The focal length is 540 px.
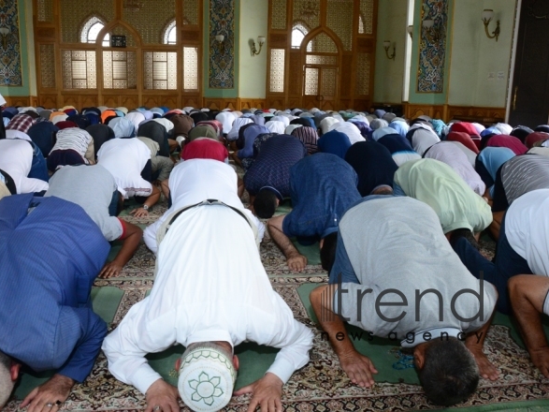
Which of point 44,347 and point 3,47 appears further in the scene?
point 3,47

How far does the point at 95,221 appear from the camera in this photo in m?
2.41

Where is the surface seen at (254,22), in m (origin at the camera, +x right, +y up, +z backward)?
(-0.41, 3.78, -11.20)

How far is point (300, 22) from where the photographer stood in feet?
38.1

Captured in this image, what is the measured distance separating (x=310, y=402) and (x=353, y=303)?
1.11ft

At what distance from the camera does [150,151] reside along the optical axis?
4.22 metres

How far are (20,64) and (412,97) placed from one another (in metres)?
7.73

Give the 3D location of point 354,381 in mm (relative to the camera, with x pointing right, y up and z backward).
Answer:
(271, -591, -1824)

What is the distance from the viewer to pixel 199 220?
1.82m

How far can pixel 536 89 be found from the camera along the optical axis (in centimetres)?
792

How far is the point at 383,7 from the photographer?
11.5m

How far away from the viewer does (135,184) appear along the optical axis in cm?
366

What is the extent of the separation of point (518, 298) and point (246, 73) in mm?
10028

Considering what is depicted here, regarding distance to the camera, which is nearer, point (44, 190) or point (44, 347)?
point (44, 347)

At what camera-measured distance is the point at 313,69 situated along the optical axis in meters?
12.0

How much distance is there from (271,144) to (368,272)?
7.62ft

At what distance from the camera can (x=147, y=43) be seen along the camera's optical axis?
11.6 meters

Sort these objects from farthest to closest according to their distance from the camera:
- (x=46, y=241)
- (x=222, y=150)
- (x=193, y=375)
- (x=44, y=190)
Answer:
(x=222, y=150), (x=44, y=190), (x=46, y=241), (x=193, y=375)

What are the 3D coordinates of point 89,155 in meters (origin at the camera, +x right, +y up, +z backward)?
(-1.55, 0.42, -4.53)

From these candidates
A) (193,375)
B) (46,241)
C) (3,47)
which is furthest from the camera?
(3,47)

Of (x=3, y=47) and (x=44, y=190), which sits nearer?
(x=44, y=190)

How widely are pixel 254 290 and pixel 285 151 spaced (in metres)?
2.26

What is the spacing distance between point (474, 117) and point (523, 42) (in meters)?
1.40
